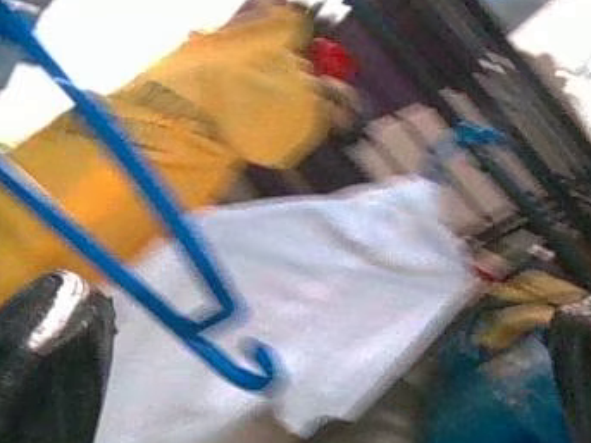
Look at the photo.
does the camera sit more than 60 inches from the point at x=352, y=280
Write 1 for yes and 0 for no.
0

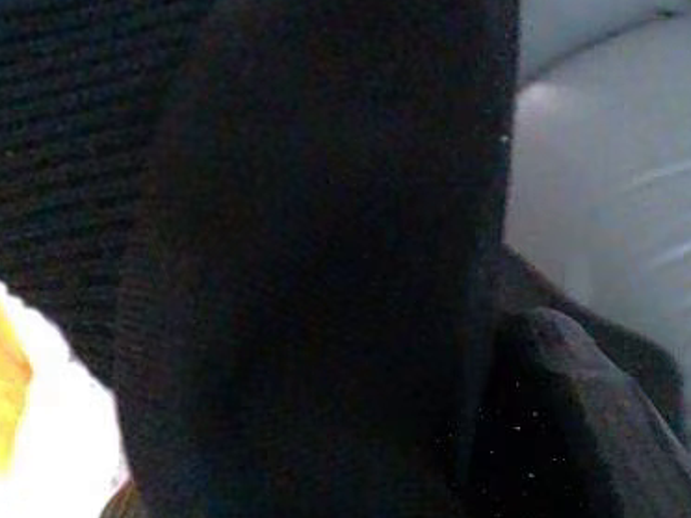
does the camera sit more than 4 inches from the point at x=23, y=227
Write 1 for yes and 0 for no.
0

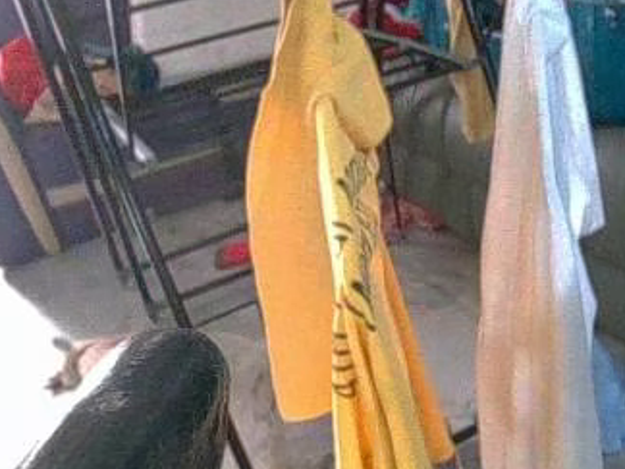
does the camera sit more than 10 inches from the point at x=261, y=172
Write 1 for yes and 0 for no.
1

